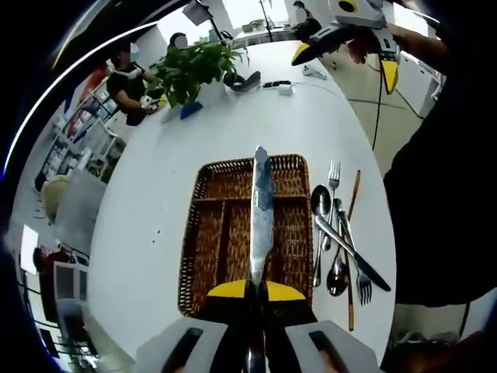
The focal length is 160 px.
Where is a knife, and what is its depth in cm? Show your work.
Location: (260, 214)
Edge pixels: (250, 217), (273, 217)
Size in the image = 273 − 250 = 23 px
Real size ≈ 1.9 cm
Depth = focal length × real size ÷ size in the image = 160 × 1.9 ÷ 23 = 13.2 cm
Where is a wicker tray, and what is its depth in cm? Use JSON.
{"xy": [205, 241], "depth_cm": 35.6}
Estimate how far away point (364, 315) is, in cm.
21.5
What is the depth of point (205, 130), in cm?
53.8
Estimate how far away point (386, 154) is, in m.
1.097
